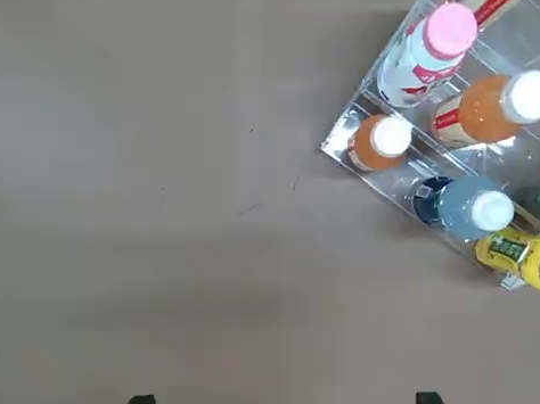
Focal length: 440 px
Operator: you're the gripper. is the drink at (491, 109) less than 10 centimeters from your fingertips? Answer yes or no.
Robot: No.
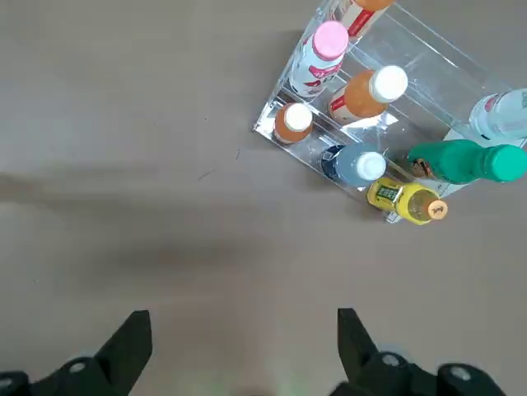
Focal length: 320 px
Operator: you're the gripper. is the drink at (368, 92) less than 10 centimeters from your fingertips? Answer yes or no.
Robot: No.
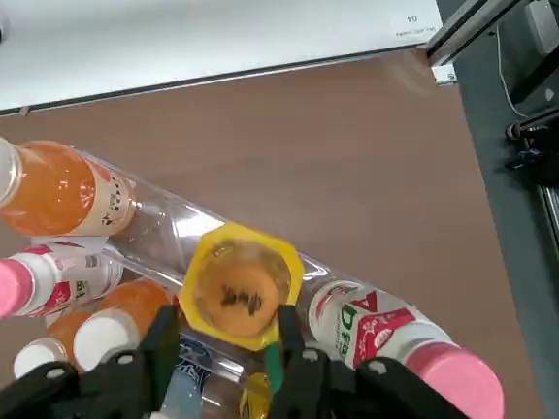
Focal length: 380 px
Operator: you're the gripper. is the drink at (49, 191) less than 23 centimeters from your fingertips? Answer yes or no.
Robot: Yes.
